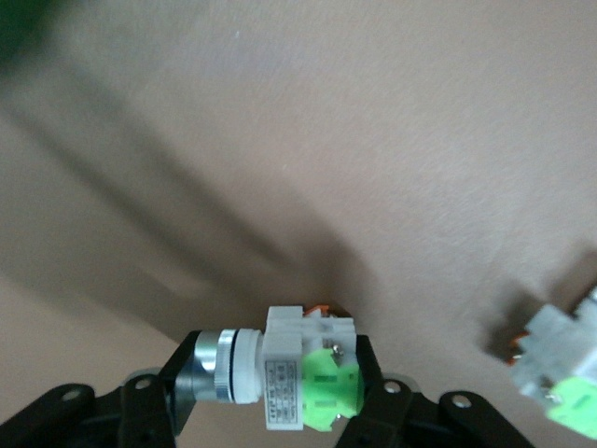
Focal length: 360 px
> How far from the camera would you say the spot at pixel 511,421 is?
About 17.6cm from the camera.
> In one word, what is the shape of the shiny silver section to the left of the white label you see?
Cylindrical
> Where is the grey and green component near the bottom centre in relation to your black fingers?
Between them
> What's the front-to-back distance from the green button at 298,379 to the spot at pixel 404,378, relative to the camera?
Estimated 2.8cm.
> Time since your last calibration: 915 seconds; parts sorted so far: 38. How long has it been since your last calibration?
It has been 915 seconds since my last calibration.
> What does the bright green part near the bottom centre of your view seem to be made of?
It seems to be made of plastic.
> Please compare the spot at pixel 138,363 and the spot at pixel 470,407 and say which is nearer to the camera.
Pretty sure it's the spot at pixel 470,407.
